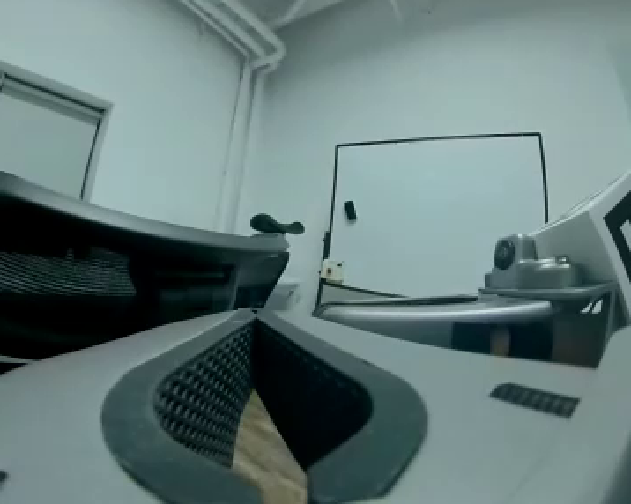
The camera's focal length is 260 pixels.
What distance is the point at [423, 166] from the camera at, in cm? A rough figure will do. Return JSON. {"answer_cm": 140}
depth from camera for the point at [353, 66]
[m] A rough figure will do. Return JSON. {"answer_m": 1.89}
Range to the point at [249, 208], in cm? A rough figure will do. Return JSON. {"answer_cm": 224}
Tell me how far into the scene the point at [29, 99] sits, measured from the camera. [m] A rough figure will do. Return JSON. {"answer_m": 0.80}
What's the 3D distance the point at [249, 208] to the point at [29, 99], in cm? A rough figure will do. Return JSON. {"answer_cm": 183}
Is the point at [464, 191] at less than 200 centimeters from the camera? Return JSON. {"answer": true}
